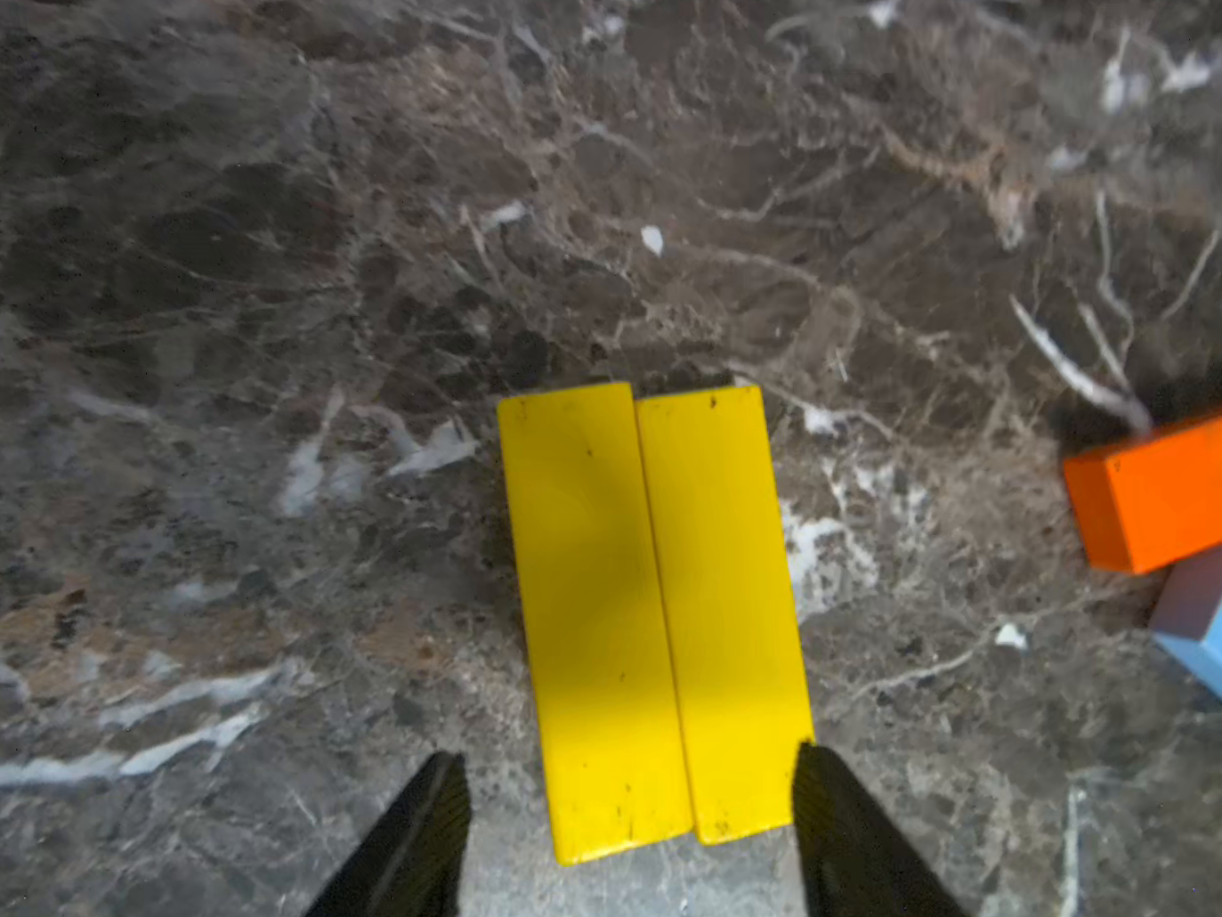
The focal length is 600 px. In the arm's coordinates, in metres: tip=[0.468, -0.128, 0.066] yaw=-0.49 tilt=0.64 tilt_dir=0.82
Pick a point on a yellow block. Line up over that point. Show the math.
Yellow block: at (568, 434)
Going straight down, the gripper lands at: (594, 715)
Error right in the image ≈ -0.006 m
Error up in the image ≈ 0.054 m
Image right, in the arm's axes = (cos(yaw), sin(yaw)) = (cos(-0.49), sin(-0.49)) = (0.882, -0.471)
Image up, in the arm's axes = (-sin(yaw), cos(yaw)) = (0.471, 0.882)
Move = error right × image right + error up × image up = -0.006 × (0.882, -0.471) + 0.054 × (0.471, 0.882) = (0.020, 0.050) m
Target = tip + move = (0.468, -0.128) + (0.020, 0.050) = (0.488, -0.078) m
Distance to move = √(0.020² + 0.050²) = 0.054 m
Already lined up (within 0.02 m)? 0.054 ≥ 0.02, so no
